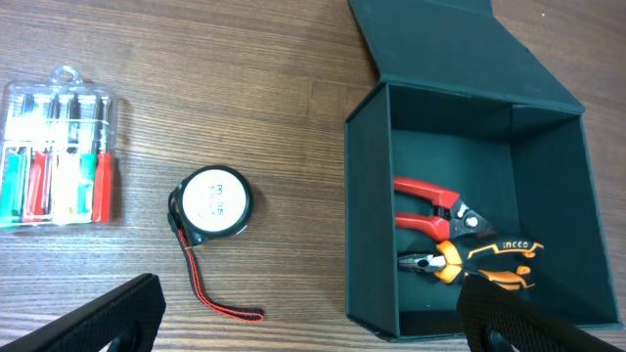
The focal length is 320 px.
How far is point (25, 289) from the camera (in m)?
0.218
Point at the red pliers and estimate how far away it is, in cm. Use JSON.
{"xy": [455, 221], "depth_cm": 29.9}
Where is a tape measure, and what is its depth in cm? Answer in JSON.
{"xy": [209, 203], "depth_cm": 22.7}
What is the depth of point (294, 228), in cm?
27.4
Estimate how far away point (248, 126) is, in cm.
28.4
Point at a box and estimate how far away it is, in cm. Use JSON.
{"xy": [464, 123], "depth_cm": 30.5}
